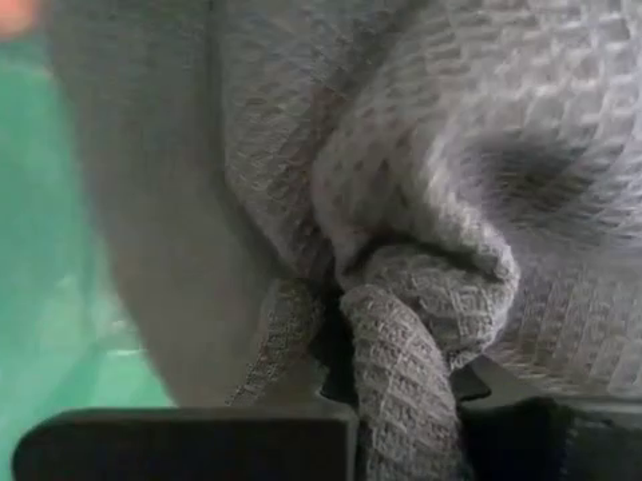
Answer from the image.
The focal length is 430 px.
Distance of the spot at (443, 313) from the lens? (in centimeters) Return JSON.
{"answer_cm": 7.8}

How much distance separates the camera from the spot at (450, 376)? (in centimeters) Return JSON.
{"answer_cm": 6.7}

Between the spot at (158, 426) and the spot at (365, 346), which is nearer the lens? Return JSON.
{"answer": "spot at (158, 426)"}

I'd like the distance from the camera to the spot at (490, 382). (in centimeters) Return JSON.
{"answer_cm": 6.4}

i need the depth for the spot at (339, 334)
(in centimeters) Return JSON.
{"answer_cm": 8.2}

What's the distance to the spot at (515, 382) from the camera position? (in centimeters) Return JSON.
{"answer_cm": 6.4}

